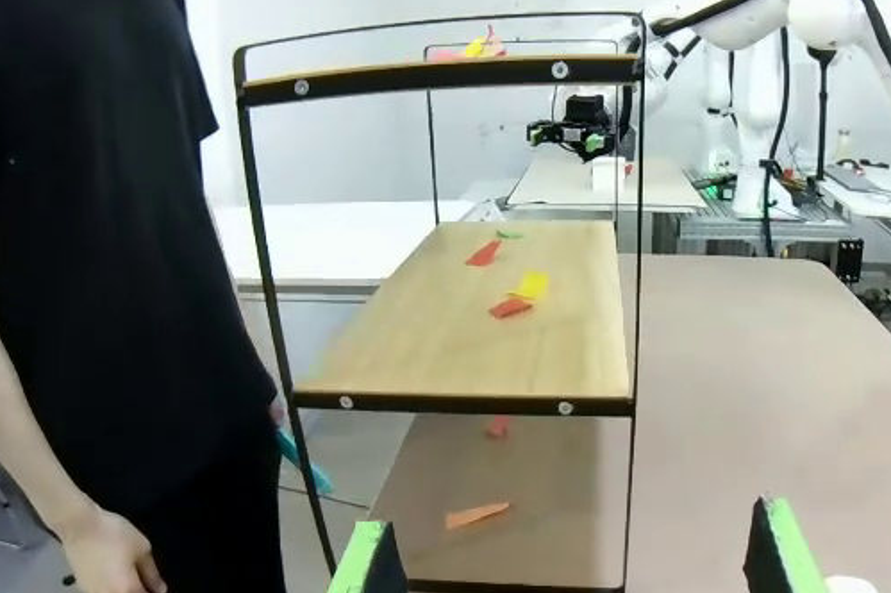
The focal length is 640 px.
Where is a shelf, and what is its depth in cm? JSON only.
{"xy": [472, 342], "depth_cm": 42.1}
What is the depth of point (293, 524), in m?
1.699
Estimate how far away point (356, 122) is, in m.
2.737
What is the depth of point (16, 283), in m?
0.397
